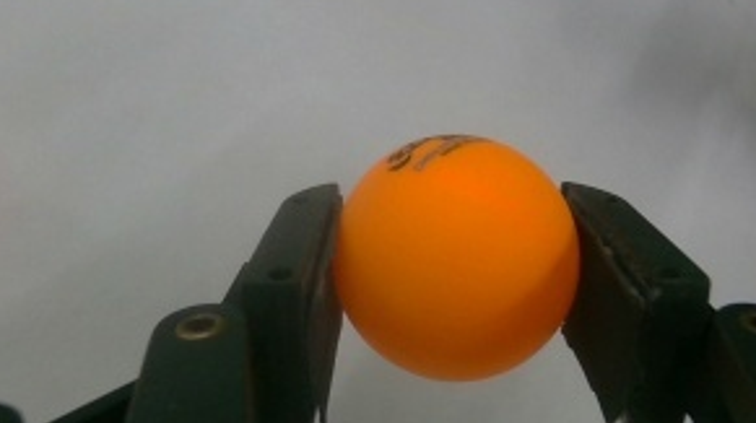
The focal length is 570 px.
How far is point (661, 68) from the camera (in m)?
0.28
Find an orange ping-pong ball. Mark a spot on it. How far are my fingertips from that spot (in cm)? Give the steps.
Where the fingertips would meet: at (443, 232), depth ≈ 11.4 cm
Orange ping-pong ball: at (458, 237), depth ≈ 7.1 cm
Ahead = object depth - fingertip depth = 7.1 - 11.4 = -4.3 cm
Right of the fingertips ≈ -0.2 cm
Down from the fingertips ≈ -0.2 cm
Total distance = sqrt(ahead^2 + right^2 + down^2) = sqrt((-4.3)^2 + (-0.2)^2 + (-0.2)^2) = 4.3 cm
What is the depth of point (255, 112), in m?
0.20
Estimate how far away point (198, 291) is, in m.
0.16
